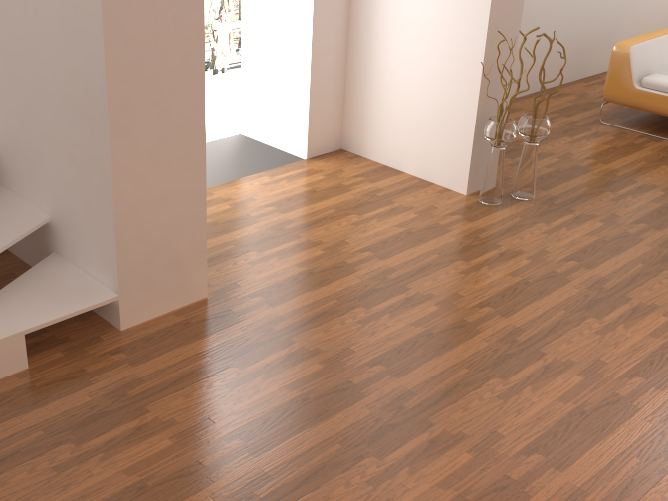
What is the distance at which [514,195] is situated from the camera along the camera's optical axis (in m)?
5.71

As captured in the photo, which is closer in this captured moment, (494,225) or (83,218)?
(83,218)

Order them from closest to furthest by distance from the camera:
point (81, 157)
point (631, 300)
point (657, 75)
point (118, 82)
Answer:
point (118, 82), point (81, 157), point (631, 300), point (657, 75)

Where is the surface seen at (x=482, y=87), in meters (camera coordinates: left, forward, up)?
(-0.90, 5.42, 1.00)

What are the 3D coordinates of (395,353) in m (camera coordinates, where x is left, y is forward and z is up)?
(-0.28, 3.97, -0.46)

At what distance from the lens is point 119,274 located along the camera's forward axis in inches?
153

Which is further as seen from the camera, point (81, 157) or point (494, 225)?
point (494, 225)

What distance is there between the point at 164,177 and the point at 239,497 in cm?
150

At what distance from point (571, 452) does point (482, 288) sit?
1314 millimetres

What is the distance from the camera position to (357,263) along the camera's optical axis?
4756mm

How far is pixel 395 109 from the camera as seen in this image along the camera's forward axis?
5931mm

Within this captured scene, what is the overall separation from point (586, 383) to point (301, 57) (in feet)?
10.2

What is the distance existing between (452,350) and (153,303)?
1.39 metres

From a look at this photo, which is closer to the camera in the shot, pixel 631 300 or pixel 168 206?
pixel 168 206

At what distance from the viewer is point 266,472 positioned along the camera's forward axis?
3196 millimetres

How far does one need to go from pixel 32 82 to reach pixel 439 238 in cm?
238

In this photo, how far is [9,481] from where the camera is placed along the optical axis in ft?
10.1

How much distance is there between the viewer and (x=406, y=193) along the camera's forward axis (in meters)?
5.69

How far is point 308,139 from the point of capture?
6.12 meters

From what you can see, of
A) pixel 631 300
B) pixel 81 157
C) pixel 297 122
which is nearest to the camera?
pixel 81 157

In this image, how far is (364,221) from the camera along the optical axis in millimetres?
5260

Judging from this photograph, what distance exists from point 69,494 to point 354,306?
5.74ft

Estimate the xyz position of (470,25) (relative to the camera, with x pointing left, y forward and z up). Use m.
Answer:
(-0.82, 5.33, 1.35)
